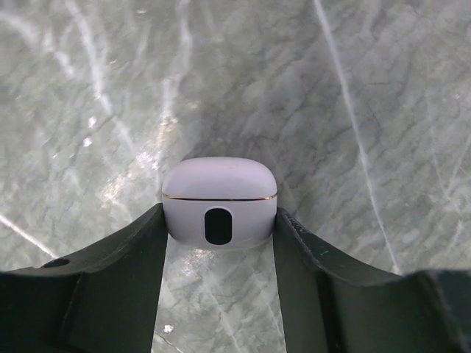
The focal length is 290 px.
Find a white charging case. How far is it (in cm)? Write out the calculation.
Pixel: (219, 198)
Edges: (163, 203), (276, 203)
Span in pixels = 276 - 163 = 113 px
Physical span ≈ 5.1 cm
Distance = focal length · physical span / span in pixels = 290 · 5.1 / 113 = 13.1 cm
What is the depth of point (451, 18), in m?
0.123
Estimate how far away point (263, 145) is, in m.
0.142
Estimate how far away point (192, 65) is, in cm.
13.1
